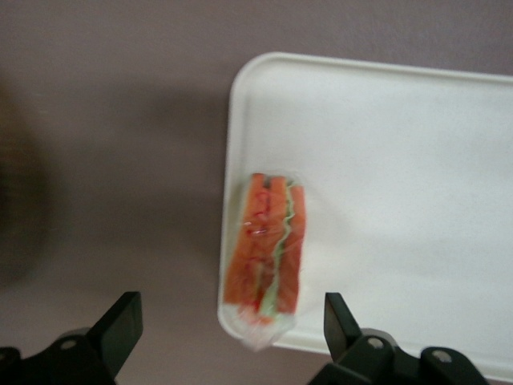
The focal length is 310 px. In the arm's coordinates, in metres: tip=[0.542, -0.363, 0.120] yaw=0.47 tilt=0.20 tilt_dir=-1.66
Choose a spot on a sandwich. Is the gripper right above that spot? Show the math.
Sandwich: pixel (268, 253)
Going straight down, the gripper lands at: (245, 259)
Gap right in the image ≈ 0.013 m
Gap up in the image ≈ 0.002 m
Image right, in the arm's axes = (cos(yaw), sin(yaw)) = (cos(0.47), sin(0.47)) = (0.892, 0.453)
Image up, in the arm's axes = (-sin(yaw), cos(yaw)) = (-0.453, 0.892)
Move = gap right × image right + gap up × image up = 0.013 × (0.892, 0.453) + 0.002 × (-0.453, 0.892) = (0.011, 0.008) m
Target = tip + move = (0.542, -0.363) + (0.011, 0.008) = (0.553, -0.355) m
Distance to move = √(0.011² + 0.008²) = 0.014 m
Lined up (within 0.02 m)? 0.014 < 0.02, so yes
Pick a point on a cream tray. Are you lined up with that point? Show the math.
Cream tray: pixel (400, 201)
Going straight down, the gripper lands at: (245, 259)
Gap right in the image ≈ 0.118 m
Gap up in the image ≈ 0.014 m
Image right, in the arm's axes = (cos(yaw), sin(yaw)) = (cos(0.47), sin(0.47)) = (0.892, 0.453)
Image up, in the arm's axes = (-sin(yaw), cos(yaw)) = (-0.453, 0.892)
Move = gap right × image right + gap up × image up = 0.118 × (0.892, 0.453) + 0.014 × (-0.453, 0.892) = (0.099, 0.066) m
Target = tip + move = (0.542, -0.363) + (0.099, 0.066) = (0.641, -0.297) m
Distance to move = √(0.099² + 0.066²) = 0.119 m
Lined up (within 0.02 m)? 0.119 ≥ 0.02, so no
